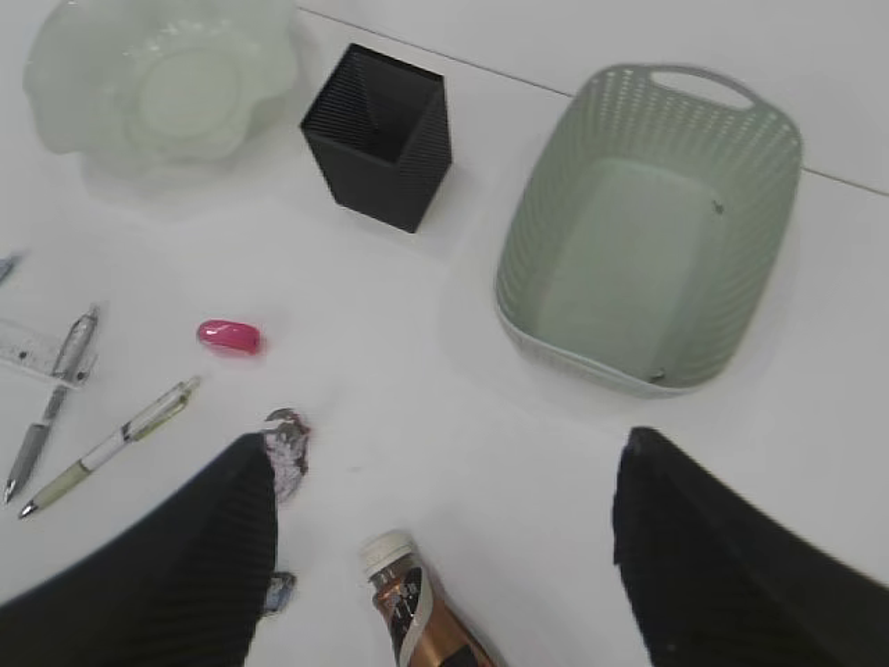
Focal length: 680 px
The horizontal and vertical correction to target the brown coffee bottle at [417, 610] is 11 millimeters to the left and 258 millimeters down.
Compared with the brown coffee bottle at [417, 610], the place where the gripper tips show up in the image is higher.
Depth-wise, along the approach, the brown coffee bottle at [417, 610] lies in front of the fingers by 195 millimeters.
